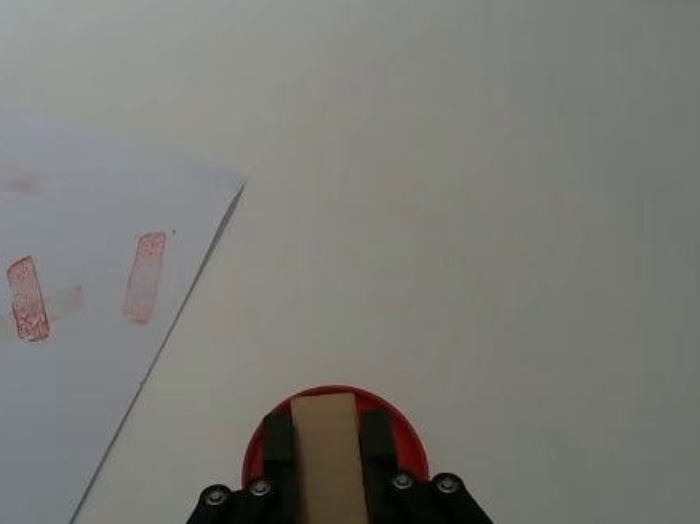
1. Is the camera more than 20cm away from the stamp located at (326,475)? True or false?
False
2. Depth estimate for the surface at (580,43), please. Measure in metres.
~0.327m
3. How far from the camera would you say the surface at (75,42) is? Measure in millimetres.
~330mm
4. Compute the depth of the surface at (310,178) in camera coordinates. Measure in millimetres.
~287mm
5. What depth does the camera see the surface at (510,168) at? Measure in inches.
~11.5in
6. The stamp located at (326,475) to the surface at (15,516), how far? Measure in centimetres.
~13.3cm
